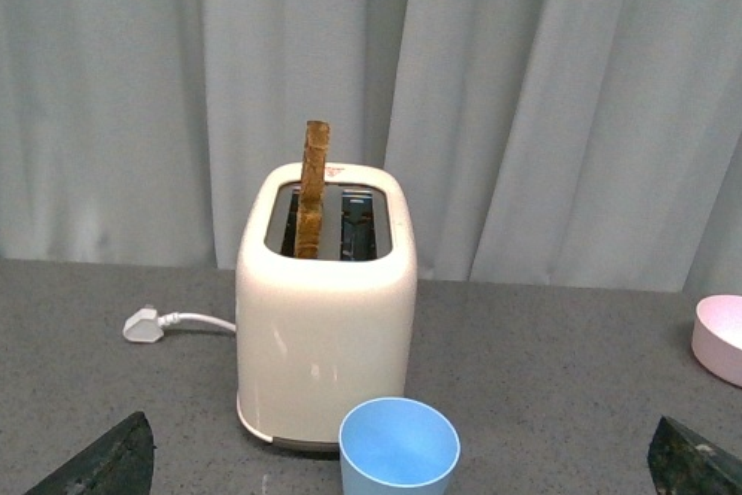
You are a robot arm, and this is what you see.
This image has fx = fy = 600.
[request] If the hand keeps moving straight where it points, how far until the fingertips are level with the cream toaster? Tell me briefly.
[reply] Close to 0.266 m.
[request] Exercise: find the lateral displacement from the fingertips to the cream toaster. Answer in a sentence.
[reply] It's 0.020 m to the left.
